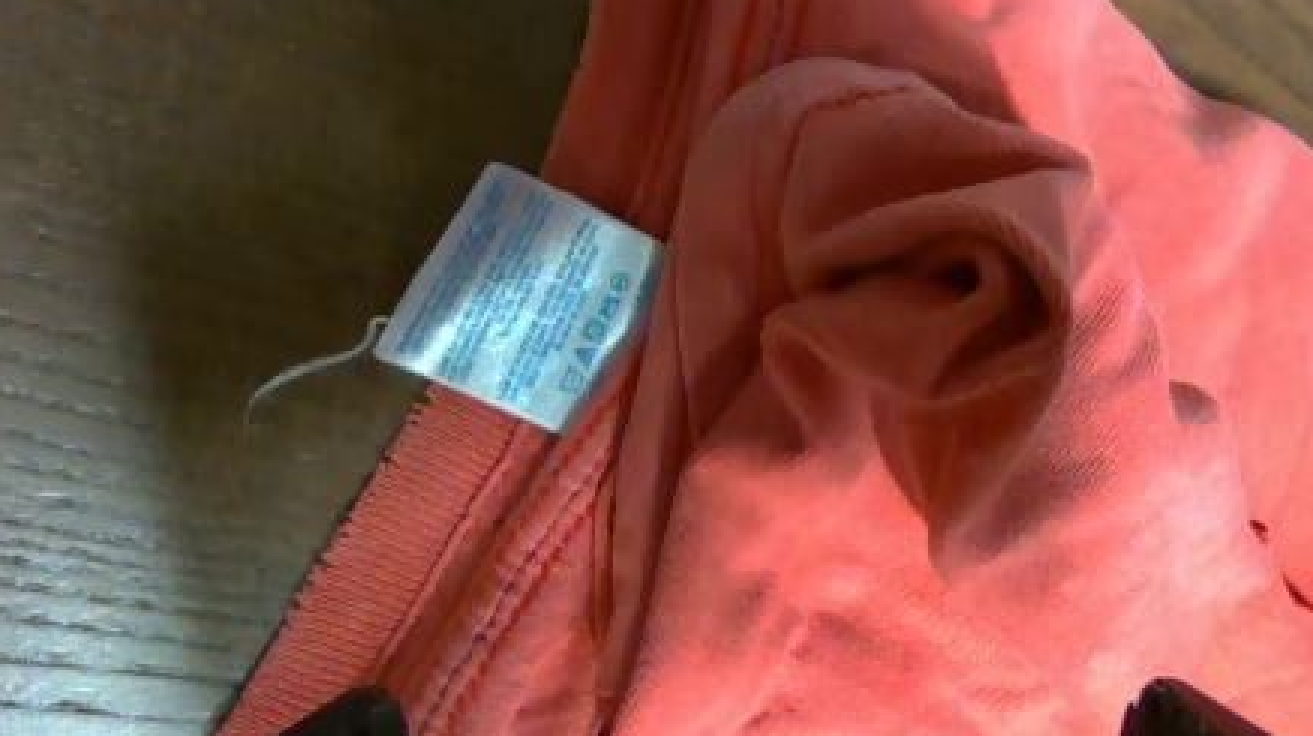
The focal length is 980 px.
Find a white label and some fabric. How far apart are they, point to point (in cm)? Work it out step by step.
White label: pixel (530, 295), depth ~ 13.8 cm
Fabric: pixel (1065, 428), depth ~ 13.1 cm
Difference across the image ~ 7.6 cm
Depth difference = 13.8 - 13.1 = 0.7 cm
Total distance = sqrt(difference across the image**2 + depth difference**2) = sqrt(7.6**2 + 0.7**2) = 7.6 cm
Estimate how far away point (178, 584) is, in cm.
13.3
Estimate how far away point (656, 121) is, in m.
0.148
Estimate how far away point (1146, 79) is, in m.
0.184
